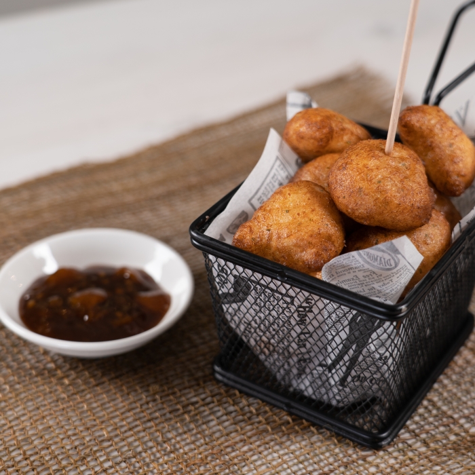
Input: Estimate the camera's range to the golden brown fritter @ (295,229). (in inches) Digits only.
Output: 14.0
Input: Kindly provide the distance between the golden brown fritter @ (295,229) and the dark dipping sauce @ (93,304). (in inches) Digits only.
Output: 4.6
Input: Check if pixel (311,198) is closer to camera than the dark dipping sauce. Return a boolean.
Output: true
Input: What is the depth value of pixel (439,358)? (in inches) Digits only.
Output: 16.6
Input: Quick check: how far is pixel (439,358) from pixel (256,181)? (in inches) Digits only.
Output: 4.5
